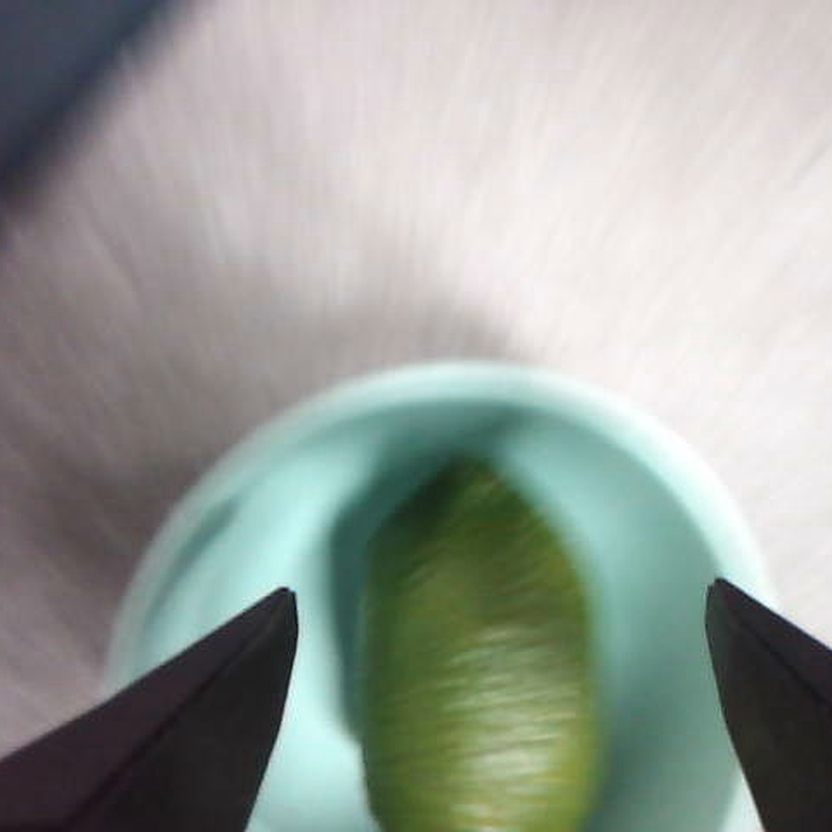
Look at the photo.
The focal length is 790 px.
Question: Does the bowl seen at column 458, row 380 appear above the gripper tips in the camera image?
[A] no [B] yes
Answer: B

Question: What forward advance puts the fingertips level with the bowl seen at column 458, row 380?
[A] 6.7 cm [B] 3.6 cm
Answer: B

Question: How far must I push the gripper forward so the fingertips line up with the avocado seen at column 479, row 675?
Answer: 1.6 cm

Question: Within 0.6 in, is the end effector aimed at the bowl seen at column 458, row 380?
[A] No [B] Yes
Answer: A

